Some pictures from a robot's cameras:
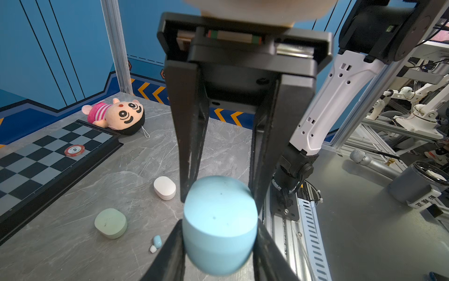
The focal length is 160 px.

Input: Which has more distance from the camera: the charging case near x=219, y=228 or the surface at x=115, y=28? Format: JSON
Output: {"estimate": "surface at x=115, y=28"}
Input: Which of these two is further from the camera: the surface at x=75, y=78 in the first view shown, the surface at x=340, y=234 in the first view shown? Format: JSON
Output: {"estimate": "surface at x=75, y=78 in the first view shown"}
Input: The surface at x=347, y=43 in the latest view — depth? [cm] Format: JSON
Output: {"estimate_cm": 27.6}
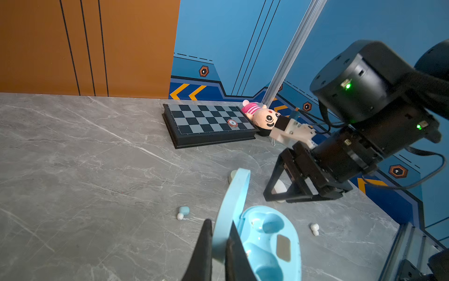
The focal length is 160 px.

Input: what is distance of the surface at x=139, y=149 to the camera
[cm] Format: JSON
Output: {"estimate_cm": 39.6}
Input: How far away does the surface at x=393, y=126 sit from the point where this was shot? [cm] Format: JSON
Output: {"estimate_cm": 17.3}
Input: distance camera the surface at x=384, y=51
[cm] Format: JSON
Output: {"estimate_cm": 15.1}
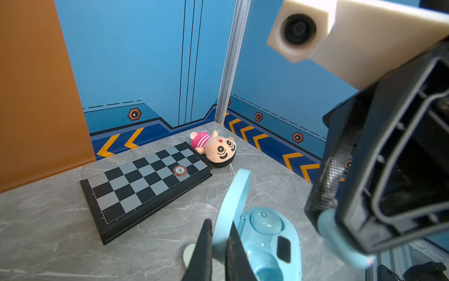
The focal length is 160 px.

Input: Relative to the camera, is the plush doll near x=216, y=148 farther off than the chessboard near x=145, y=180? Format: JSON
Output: {"estimate": true}
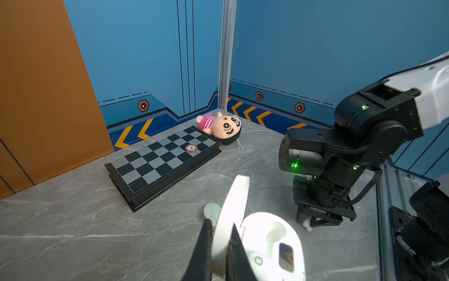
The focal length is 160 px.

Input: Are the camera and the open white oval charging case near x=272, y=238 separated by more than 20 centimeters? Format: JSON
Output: {"estimate": false}
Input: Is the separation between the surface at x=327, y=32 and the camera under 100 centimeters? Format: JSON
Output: {"estimate": true}
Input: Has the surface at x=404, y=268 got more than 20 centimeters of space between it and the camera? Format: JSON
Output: {"estimate": true}
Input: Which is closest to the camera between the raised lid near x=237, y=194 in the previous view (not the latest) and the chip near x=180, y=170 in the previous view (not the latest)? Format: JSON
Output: {"estimate": "raised lid"}
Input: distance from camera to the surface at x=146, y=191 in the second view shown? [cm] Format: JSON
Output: {"estimate_cm": 32.6}
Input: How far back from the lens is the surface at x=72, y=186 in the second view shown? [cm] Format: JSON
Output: {"estimate_cm": 28.8}
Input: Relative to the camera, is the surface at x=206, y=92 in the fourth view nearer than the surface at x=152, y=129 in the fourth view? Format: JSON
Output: {"estimate": false}
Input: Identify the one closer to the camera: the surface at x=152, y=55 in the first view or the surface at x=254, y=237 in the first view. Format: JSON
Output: {"estimate": "surface at x=254, y=237 in the first view"}
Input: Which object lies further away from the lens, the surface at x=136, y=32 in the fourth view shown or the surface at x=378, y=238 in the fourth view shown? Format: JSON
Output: {"estimate": "surface at x=136, y=32 in the fourth view shown"}
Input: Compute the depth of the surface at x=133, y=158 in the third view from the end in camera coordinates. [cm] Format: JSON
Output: {"estimate_cm": 37.2}
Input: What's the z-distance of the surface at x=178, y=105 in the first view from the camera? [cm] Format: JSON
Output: {"estimate_cm": 8.8}
